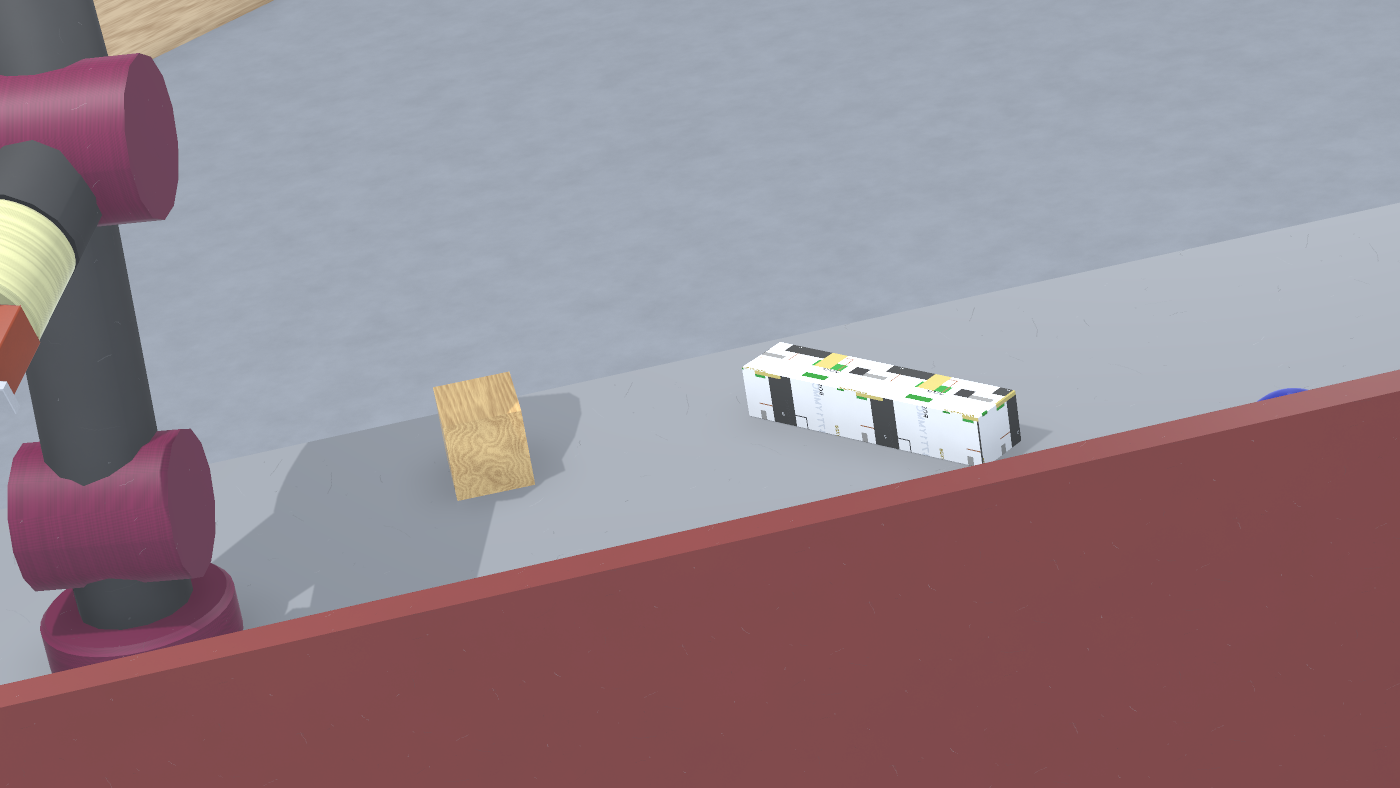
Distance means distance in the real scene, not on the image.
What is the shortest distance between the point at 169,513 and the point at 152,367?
2.337 meters

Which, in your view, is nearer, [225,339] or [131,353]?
[131,353]

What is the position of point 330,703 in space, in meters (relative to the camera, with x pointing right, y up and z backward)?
(-0.159, -0.133, -1.440)

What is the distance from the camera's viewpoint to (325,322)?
4.328m

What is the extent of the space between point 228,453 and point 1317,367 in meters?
2.070

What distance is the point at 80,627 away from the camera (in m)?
2.035

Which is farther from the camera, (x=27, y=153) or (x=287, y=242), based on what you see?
(x=287, y=242)

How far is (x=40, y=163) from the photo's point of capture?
178.3cm

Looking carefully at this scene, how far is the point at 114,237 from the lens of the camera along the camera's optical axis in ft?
6.463

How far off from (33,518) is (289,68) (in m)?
3.341

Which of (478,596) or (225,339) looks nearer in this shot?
(478,596)

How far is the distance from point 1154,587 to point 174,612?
75.1 cm

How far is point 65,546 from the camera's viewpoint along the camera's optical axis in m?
1.990

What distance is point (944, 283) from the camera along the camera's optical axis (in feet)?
13.616

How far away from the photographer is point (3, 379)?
1.726m

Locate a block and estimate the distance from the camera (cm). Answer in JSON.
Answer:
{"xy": [484, 436], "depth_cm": 217.8}

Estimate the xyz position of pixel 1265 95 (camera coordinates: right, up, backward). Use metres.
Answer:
(0.770, 0.407, -4.556)

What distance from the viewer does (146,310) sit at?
4.455 m
